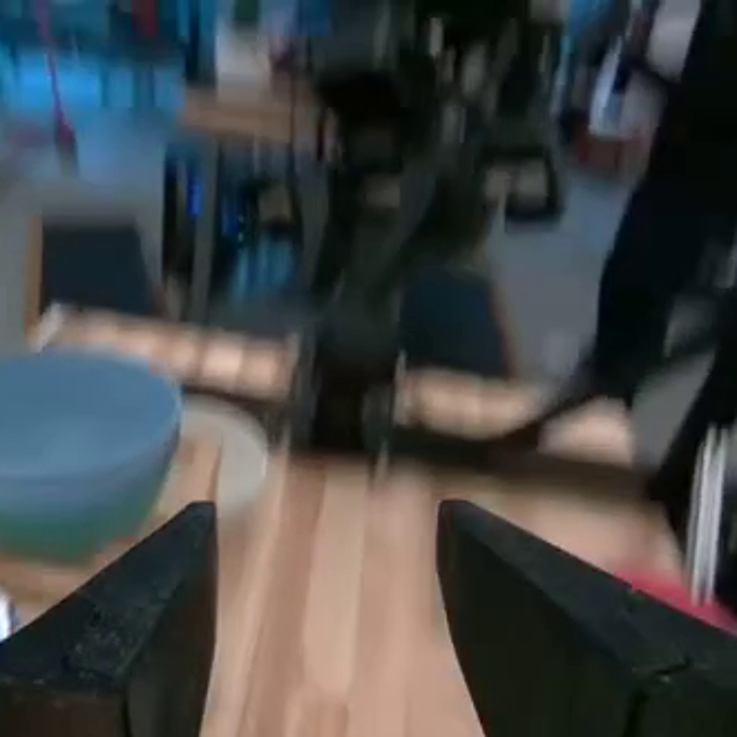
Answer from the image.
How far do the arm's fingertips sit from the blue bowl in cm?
36.0
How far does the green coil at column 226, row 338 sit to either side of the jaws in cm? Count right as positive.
No green coil in this image
